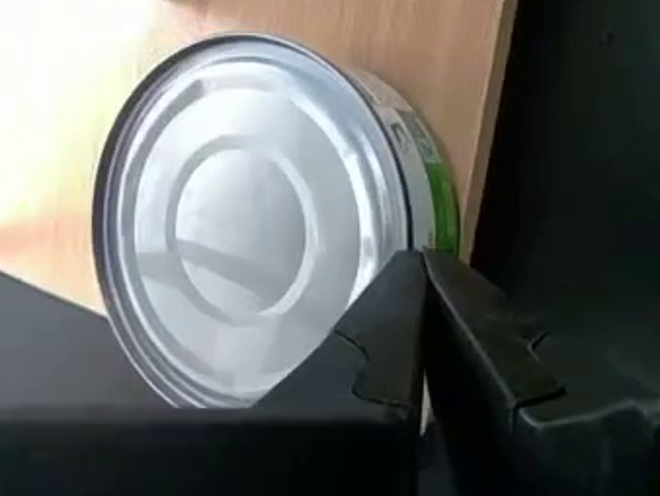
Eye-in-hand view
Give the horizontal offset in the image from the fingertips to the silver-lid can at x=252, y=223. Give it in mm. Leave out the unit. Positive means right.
-36
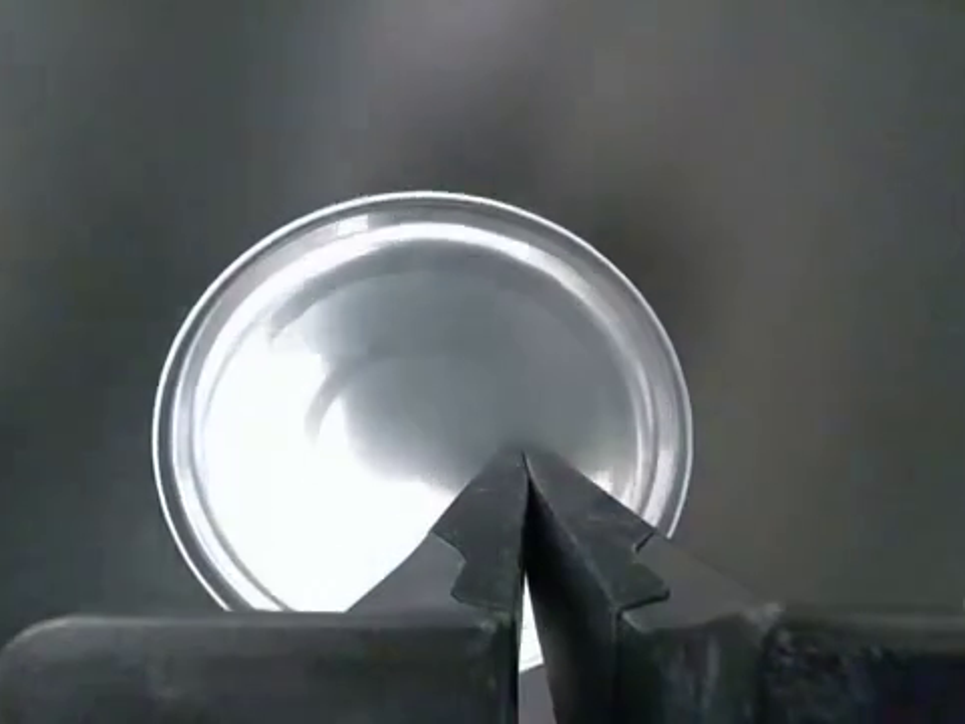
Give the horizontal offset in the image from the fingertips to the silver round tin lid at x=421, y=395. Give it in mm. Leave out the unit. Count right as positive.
-20
